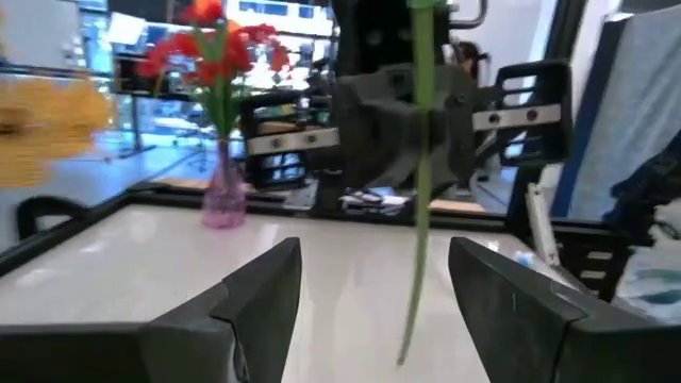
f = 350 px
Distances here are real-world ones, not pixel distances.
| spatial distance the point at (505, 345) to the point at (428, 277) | 16.6in |
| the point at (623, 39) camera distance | 88.7in |
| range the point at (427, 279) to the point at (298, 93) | 13.9in |
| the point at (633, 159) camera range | 84.2in |
